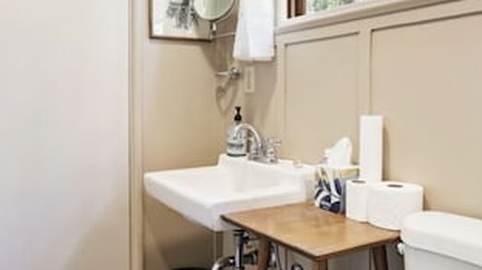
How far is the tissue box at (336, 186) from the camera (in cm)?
131.8
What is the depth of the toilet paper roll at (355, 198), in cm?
121.6
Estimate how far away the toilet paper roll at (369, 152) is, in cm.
129.2
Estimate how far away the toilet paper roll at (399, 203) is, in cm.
114.7
